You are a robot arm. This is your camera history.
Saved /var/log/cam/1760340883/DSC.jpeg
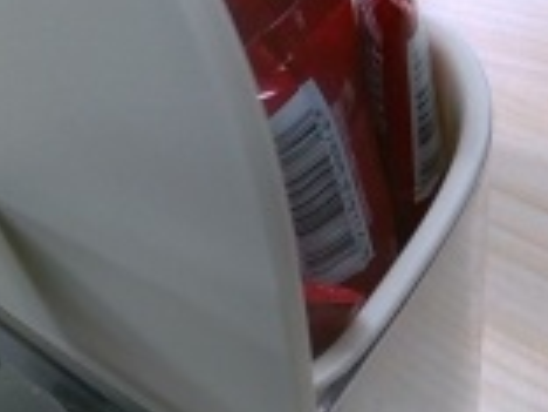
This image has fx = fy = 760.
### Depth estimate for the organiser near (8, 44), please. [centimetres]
It's about 7.7 centimetres away.

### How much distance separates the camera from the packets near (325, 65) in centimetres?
Around 10.4 centimetres.

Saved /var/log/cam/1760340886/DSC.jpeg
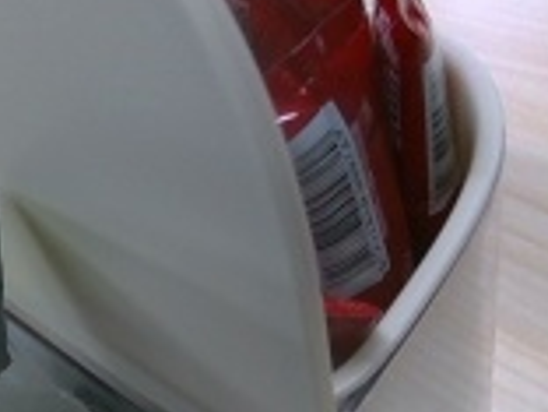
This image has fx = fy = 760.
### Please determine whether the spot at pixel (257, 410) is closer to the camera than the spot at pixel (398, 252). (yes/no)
Yes

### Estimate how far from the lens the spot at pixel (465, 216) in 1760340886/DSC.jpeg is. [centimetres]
About 10.7 centimetres.

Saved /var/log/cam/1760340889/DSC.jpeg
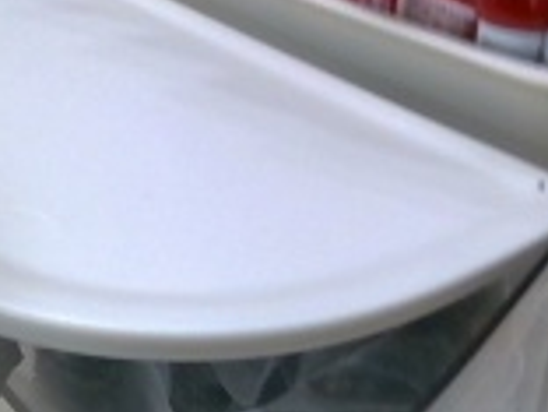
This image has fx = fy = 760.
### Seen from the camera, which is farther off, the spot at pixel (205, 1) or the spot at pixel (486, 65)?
It's the spot at pixel (205, 1).

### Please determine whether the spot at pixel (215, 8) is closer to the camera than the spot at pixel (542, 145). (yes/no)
No

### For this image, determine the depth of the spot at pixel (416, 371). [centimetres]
It's about 11.9 centimetres away.

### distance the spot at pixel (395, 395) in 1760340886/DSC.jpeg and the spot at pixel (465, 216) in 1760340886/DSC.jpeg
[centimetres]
About 2.6 centimetres.

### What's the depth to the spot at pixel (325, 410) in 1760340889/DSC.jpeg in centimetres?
About 12.6 centimetres from the camera.

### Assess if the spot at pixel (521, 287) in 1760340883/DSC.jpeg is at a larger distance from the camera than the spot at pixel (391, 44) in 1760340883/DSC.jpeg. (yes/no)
Yes

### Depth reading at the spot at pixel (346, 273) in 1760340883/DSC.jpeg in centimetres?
Maybe 11.8 centimetres.

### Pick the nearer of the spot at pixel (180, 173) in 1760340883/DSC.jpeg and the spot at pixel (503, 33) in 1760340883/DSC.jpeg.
the spot at pixel (180, 173) in 1760340883/DSC.jpeg

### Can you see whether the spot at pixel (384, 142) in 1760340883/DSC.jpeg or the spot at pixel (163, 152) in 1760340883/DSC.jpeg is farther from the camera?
I think the spot at pixel (384, 142) in 1760340883/DSC.jpeg.

